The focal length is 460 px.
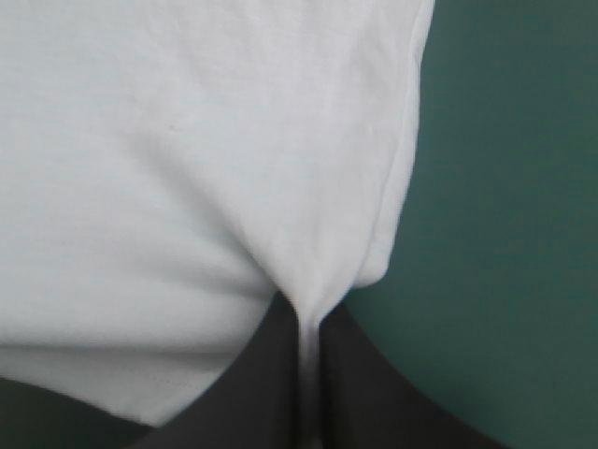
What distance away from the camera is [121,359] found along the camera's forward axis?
5.72 inches

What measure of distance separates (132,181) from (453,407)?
0.437 ft

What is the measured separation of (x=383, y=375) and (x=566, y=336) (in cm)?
11.1

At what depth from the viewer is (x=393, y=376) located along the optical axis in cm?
7.9

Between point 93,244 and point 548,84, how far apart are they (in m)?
0.180

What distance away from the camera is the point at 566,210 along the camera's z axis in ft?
0.558

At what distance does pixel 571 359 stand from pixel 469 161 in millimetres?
76

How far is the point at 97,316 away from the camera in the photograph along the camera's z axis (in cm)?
14.7

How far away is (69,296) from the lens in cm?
14.9

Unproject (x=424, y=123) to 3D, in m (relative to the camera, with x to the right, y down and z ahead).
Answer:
(0.050, -0.031, 0.181)

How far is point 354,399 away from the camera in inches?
2.82

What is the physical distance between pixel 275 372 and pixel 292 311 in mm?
25

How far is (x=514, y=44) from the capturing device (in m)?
0.190

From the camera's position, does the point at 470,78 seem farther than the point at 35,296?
Yes

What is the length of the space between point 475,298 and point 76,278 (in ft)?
0.443

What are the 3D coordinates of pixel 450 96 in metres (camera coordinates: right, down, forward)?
(0.061, -0.042, 0.184)

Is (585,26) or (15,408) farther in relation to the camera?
(585,26)

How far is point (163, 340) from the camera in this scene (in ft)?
0.478

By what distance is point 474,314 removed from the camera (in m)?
0.161

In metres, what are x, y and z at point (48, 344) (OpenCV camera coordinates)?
(-0.077, 0.044, 0.144)
